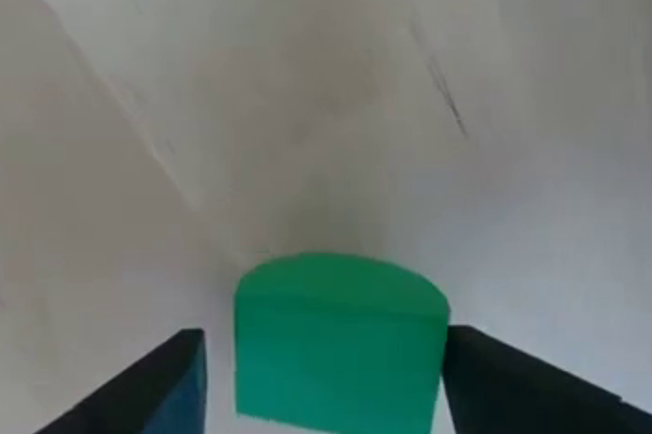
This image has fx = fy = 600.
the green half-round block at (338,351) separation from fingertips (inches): 0.1
